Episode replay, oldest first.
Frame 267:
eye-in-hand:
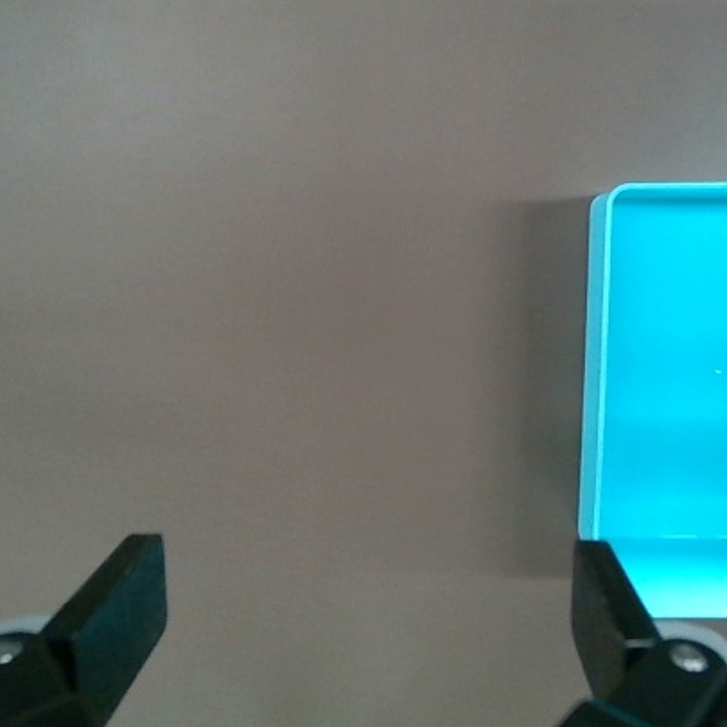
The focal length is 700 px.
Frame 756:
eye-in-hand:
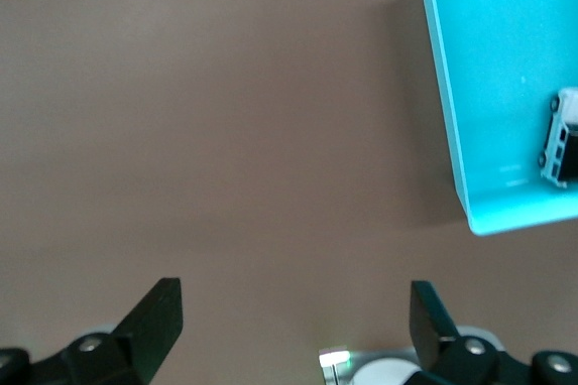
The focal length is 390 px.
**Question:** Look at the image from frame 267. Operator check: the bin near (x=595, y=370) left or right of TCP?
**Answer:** Right

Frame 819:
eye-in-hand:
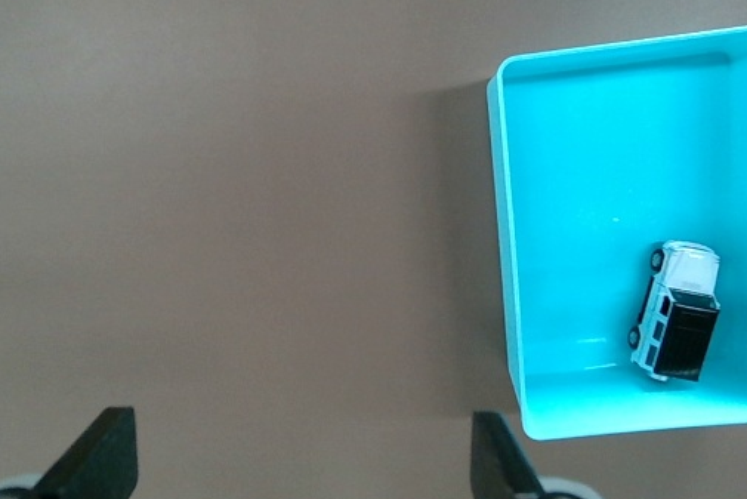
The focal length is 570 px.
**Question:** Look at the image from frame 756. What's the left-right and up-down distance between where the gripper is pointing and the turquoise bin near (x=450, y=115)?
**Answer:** Right by 0.171 m; up by 0.062 m

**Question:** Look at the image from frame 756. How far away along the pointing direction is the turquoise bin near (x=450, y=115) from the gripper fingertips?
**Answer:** 0.333 m

